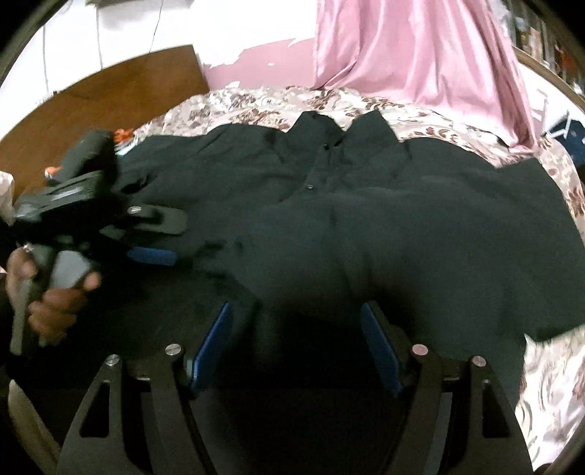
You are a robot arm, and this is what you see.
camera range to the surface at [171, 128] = 840 millimetres
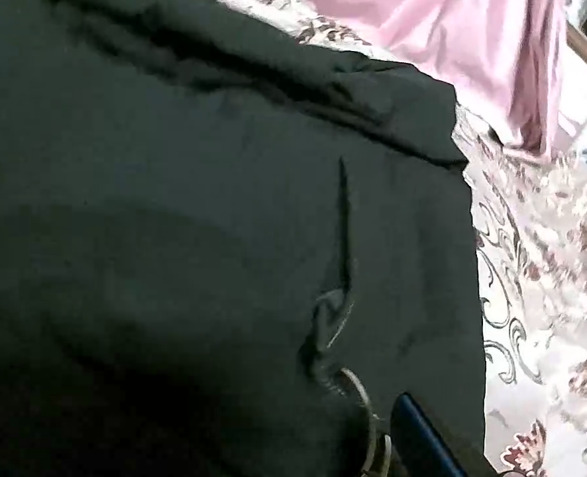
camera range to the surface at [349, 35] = 1060 millimetres
